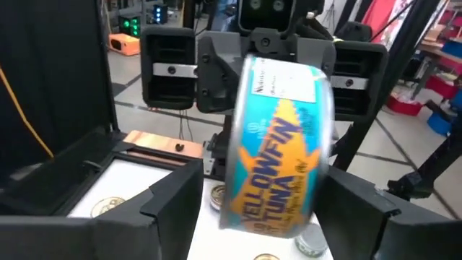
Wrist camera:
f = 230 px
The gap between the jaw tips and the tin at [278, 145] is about 4cm.
